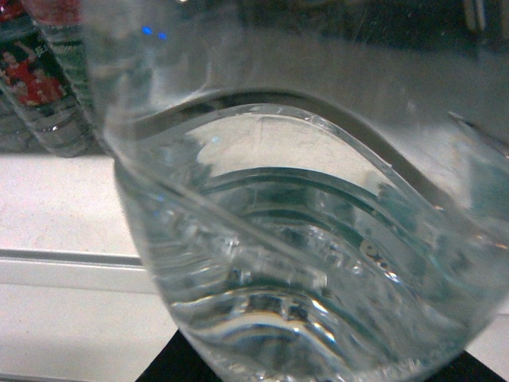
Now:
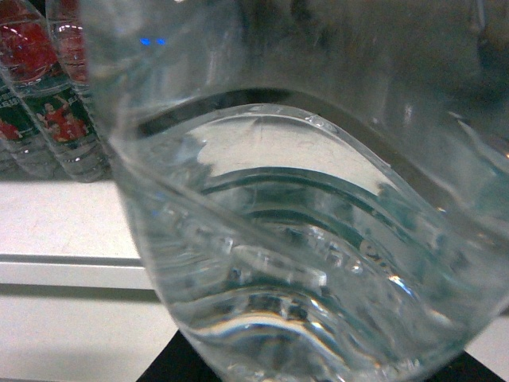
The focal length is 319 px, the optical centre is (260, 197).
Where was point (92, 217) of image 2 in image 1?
[74, 202]
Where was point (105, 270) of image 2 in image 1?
[89, 271]
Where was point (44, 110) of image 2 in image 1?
[4, 61]
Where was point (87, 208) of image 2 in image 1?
[67, 189]
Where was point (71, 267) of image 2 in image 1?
[47, 266]
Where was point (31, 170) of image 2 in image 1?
[1, 141]
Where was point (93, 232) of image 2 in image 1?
[75, 221]
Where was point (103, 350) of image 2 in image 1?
[94, 344]
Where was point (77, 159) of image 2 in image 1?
[54, 128]
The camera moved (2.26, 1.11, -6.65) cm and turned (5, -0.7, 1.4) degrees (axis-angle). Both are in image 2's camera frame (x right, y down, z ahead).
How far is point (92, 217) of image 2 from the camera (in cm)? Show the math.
Same point in image 1: (74, 202)
Lens distortion: small
With the camera's turn undone = (74, 202) rotated by (-5, 0.7, -1.4) degrees = (79, 234)
Disparity in y = 234 − 217 = 17 px
Pixels from centre = 234 − 197 = 37 px
Depth = (focal length × move down − pixels from centre × move ahead) ÷ disparity = (319 × 1.11 − 37 × (-6.65)) ÷ 17 = (354.09 − (-246.05)) ÷ 17 = 600.14 ÷ 17 = 35.3 cm
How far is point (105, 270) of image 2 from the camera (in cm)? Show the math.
Same point in image 1: (89, 271)
Lens distortion: small
With the camera's turn undone = (89, 271) rotated by (-5, 0.7, -1.4) degrees = (92, 305)
Disparity in y = 305 − 270 = 35 px
Pixels from centre = 305 − 197 = 108 px
Depth = (focal length × move down − pixels from centre × move ahead) ÷ disparity = (319 × 1.11 − 108 × (-6.65)) ÷ 35 = (354.09 − (-718.2)) ÷ 35 = 1072.29 ÷ 35 = 30.6 cm
